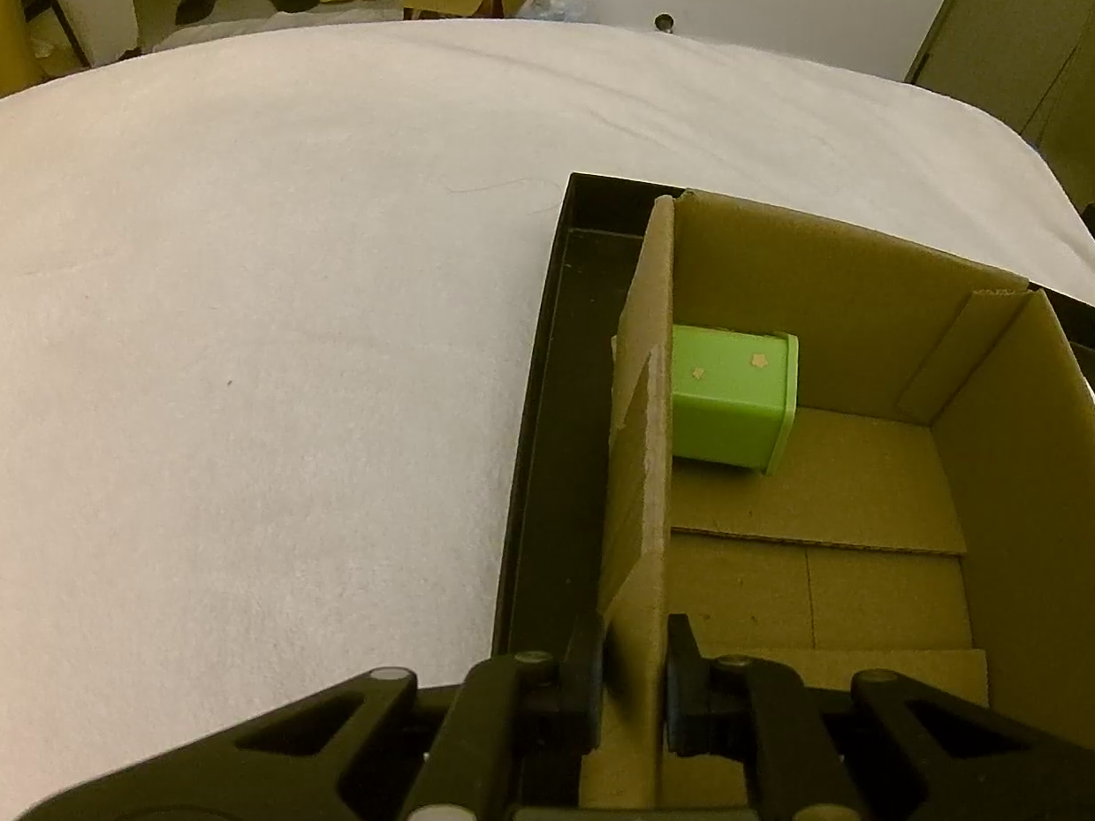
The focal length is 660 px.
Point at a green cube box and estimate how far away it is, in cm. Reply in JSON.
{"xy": [734, 383], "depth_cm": 22.2}
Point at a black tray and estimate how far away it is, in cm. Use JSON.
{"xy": [548, 582], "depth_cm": 23.2}
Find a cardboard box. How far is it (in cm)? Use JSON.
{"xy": [941, 526], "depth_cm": 25.9}
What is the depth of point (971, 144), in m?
0.486
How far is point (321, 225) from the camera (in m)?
0.304
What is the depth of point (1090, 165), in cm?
60.4
